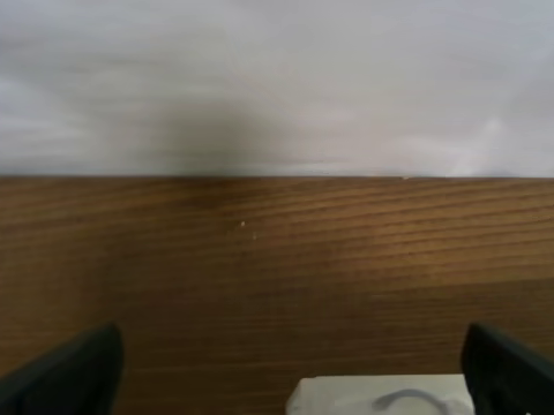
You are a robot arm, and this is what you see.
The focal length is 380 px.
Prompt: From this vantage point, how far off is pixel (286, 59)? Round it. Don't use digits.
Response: eighteen centimetres

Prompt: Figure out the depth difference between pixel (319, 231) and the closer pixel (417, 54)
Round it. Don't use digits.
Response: six centimetres

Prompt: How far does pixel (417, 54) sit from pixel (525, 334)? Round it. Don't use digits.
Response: seventeen centimetres

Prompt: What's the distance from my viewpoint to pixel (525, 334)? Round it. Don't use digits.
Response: twenty-one centimetres

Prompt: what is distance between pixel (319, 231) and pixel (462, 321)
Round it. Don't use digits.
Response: ten centimetres

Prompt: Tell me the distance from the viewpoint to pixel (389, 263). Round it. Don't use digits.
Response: twenty-three centimetres

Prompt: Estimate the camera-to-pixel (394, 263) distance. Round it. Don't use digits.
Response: twenty-three centimetres

